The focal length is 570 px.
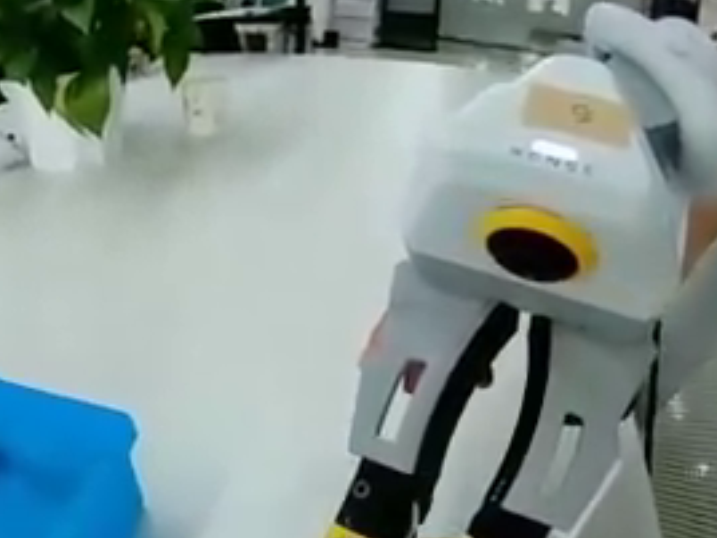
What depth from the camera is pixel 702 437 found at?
0.269 meters

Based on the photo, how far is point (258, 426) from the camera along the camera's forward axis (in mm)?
290

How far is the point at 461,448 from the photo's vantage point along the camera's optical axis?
281mm

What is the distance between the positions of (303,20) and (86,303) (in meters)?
1.663

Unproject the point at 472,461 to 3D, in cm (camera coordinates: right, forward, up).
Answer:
(5.7, 27.3, -9.8)

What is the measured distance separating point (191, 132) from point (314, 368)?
0.570 meters

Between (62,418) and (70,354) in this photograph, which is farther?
(70,354)

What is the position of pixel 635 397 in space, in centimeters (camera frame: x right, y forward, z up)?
(8.1, 14.9, -3.8)

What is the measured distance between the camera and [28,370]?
31.3cm

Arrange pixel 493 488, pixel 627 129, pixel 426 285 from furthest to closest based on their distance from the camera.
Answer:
pixel 426 285
pixel 493 488
pixel 627 129

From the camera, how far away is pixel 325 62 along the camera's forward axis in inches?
62.43

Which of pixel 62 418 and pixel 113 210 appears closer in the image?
pixel 62 418

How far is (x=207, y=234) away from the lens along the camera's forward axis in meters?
0.497

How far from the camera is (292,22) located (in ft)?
5.848

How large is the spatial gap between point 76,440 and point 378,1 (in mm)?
6202

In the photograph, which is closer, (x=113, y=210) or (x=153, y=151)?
(x=113, y=210)

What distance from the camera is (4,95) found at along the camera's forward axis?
590mm

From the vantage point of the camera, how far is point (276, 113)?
94.3 cm

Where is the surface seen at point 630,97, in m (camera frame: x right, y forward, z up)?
(0.066, 0.122, 0.043)

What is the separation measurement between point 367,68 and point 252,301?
126.3cm

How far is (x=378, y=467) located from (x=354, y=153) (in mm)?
622

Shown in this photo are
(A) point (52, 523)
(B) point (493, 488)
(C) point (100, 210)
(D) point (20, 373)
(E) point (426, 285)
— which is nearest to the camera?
(B) point (493, 488)

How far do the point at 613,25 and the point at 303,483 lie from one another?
0.231m
